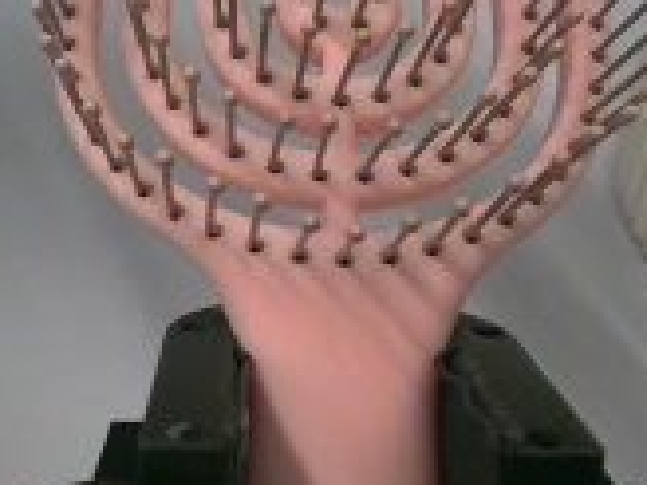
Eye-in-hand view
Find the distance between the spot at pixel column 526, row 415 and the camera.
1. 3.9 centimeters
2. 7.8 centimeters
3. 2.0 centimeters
2
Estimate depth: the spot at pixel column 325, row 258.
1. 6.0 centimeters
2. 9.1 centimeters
2
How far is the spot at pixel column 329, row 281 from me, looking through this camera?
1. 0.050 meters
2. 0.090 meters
2
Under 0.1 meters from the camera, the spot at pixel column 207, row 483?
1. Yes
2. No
1
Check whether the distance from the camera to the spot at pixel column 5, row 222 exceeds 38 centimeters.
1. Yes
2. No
2
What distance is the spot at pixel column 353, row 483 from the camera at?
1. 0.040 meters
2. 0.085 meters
2
